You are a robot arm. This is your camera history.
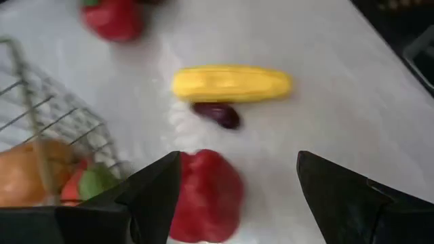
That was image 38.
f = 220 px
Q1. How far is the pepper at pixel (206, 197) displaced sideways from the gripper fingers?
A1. 0.8 in to the left.

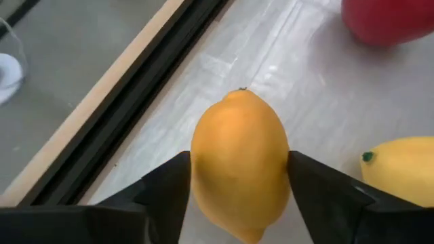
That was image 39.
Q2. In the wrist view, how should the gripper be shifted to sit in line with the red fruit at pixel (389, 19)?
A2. The offset is 3.7 in to the right and 2.8 in up.

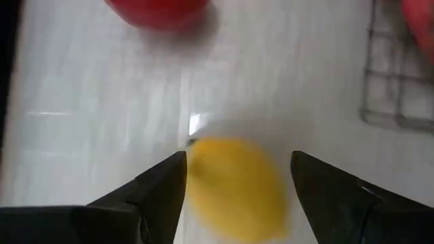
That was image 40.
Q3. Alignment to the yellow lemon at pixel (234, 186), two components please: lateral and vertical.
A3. Move the gripper 0.0 in to the left and 0.9 in down.

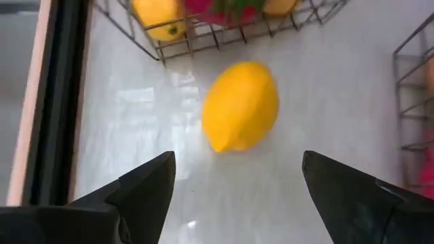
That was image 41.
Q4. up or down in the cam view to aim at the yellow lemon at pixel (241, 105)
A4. The answer is up.

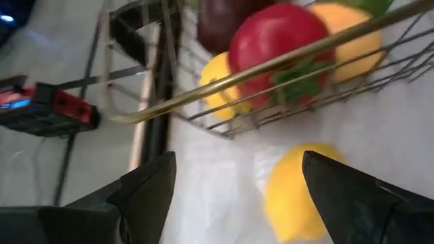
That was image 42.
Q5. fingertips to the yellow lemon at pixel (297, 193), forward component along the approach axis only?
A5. The yellow lemon at pixel (297, 193) is 0.6 in ahead.

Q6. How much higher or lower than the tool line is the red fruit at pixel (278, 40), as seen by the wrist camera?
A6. You need 2.3 in up.

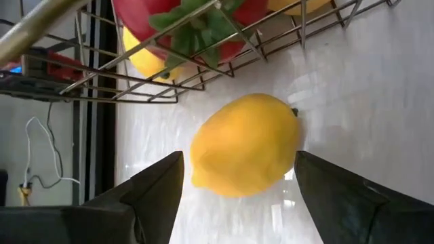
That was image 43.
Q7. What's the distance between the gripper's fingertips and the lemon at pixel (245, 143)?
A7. About 0.4 in.

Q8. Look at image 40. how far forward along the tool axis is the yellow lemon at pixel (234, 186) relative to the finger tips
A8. 0.5 in from the fingertips.

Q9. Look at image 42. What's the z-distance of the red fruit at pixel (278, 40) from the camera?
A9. 4.6 in or so.

